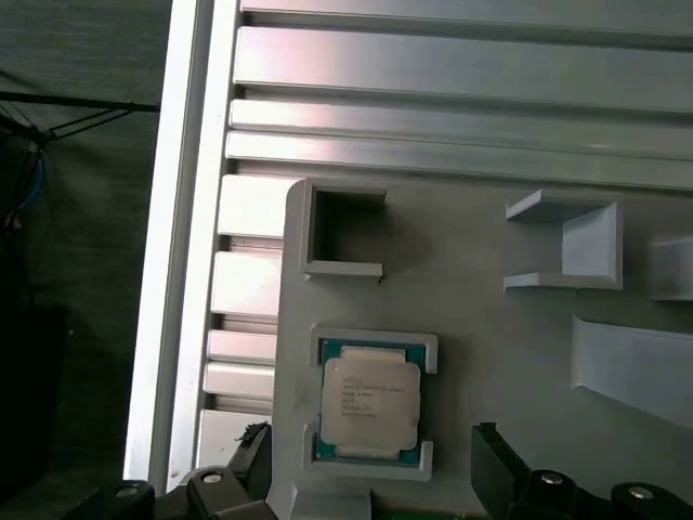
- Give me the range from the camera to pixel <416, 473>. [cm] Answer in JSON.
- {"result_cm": 18.9}
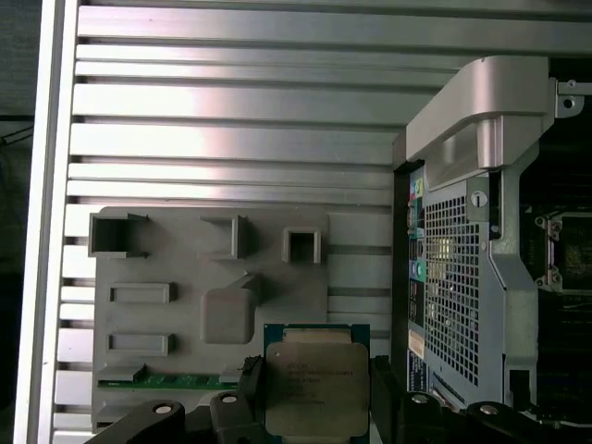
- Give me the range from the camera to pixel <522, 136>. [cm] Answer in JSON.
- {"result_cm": 18.6}
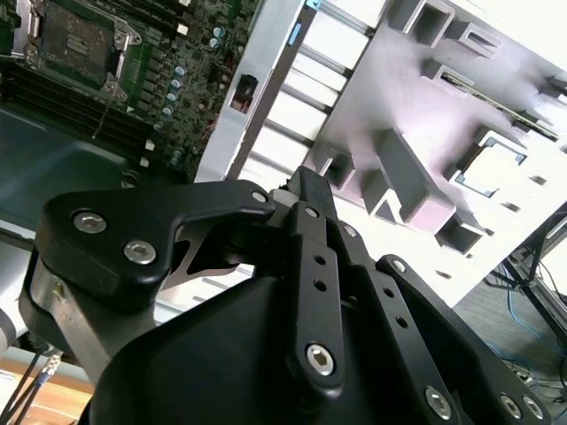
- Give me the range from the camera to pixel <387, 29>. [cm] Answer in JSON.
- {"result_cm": 31.1}
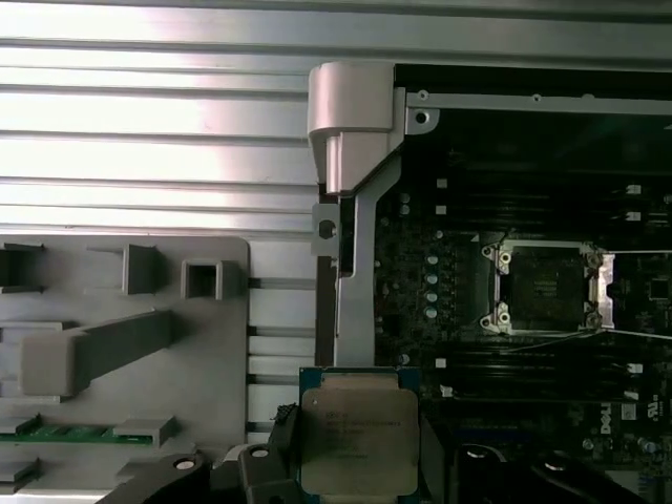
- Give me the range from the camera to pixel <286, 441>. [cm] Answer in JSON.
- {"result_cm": 12.0}
